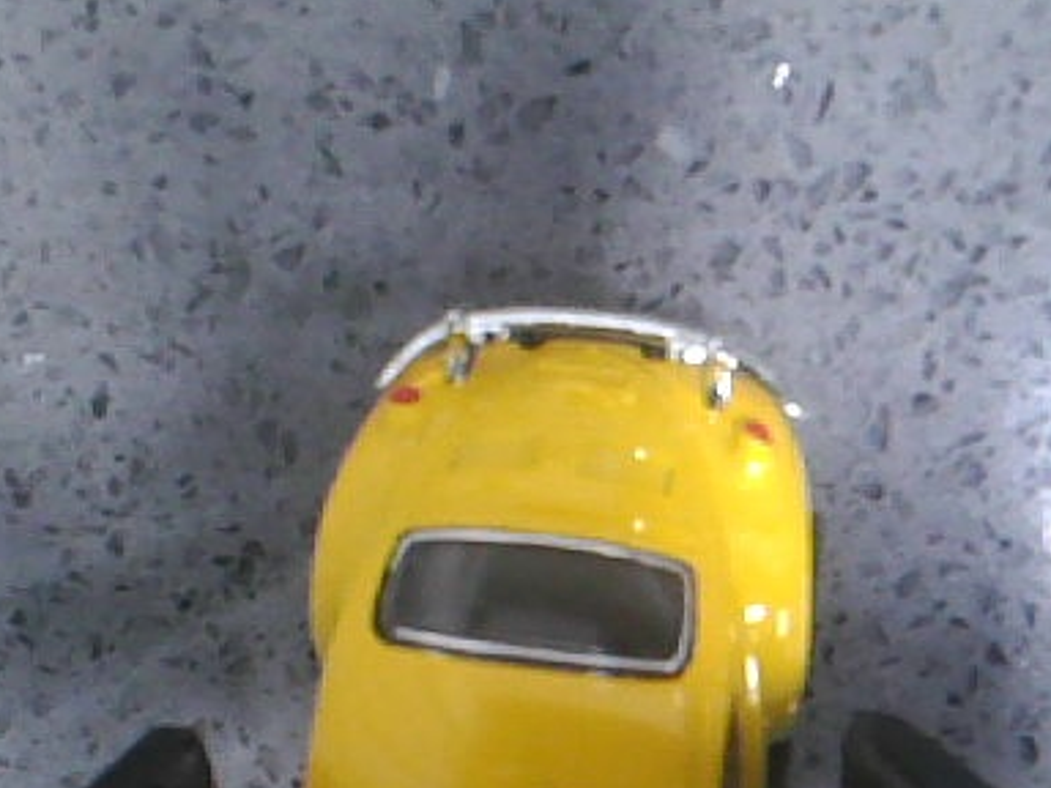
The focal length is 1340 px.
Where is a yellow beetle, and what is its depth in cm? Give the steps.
Position in the image: (559, 611)
Endpoints: (312, 752), (763, 787)
Size in pixels = sqrt((763 - 312)^2 + (787 - 752)^2) = 452 px
Actual size ≈ 3.5 cm
Depth = focal length * actual size / size in pixels = 1340 * 3.5 / 452 = 10.4 cm
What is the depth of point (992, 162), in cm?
12.4
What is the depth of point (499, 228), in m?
0.134
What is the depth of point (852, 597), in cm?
13.2
